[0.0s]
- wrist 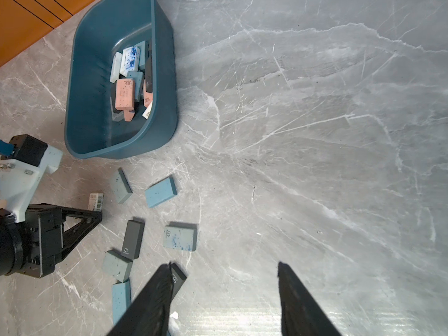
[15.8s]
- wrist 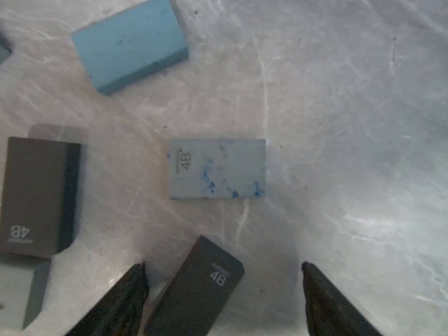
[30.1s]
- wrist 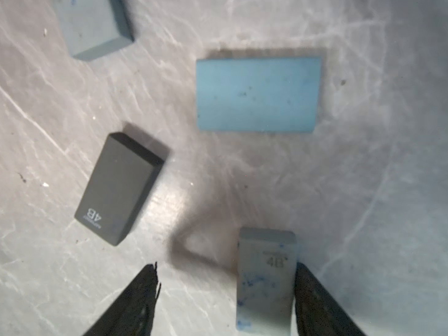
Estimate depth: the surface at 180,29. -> About 8.2 cm.
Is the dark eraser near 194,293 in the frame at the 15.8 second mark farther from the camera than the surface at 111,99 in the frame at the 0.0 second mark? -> No.
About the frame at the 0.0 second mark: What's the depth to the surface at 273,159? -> About 24.7 cm.
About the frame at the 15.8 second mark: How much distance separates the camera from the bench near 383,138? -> About 10.8 cm.
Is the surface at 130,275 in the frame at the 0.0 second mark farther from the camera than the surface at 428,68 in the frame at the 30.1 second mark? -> Yes.
